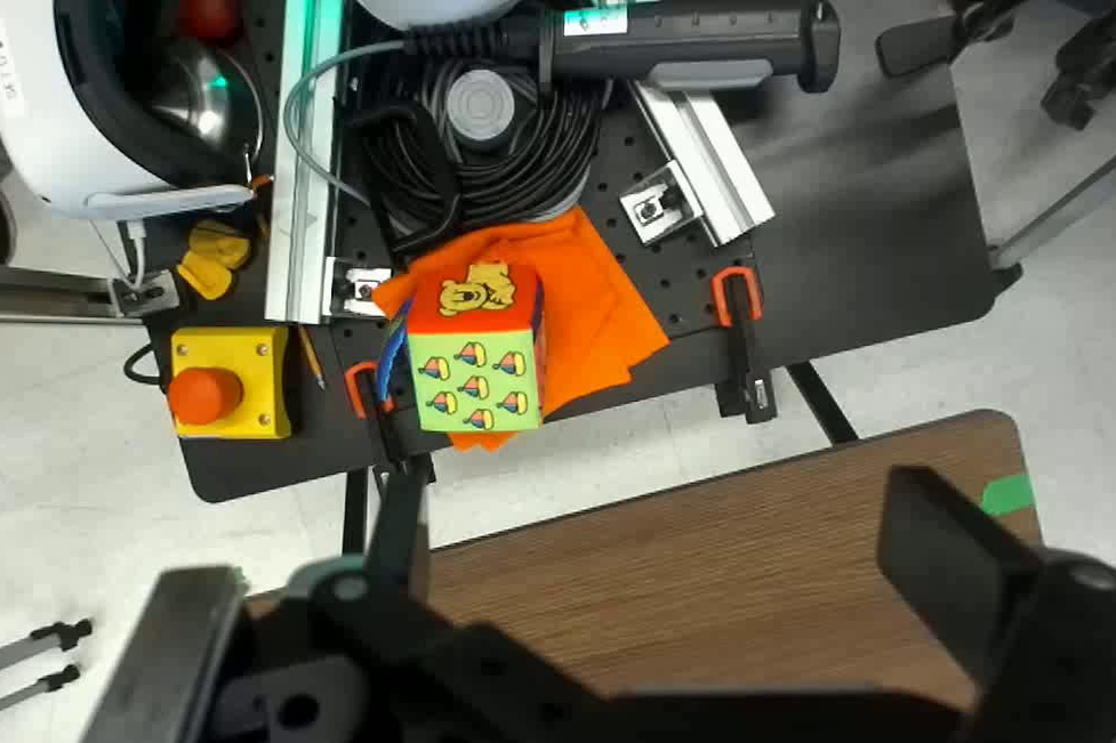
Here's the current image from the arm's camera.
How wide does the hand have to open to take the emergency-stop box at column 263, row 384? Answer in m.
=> around 0.077 m
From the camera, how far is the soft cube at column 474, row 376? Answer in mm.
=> around 509 mm
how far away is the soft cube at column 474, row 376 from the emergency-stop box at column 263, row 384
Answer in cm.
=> around 16.4 cm
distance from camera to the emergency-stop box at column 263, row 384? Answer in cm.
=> around 57.8 cm
